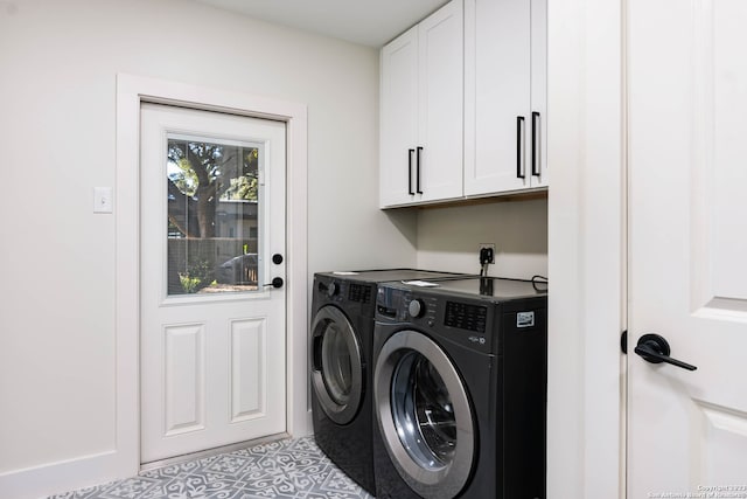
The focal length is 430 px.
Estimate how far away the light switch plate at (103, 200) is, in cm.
199.1
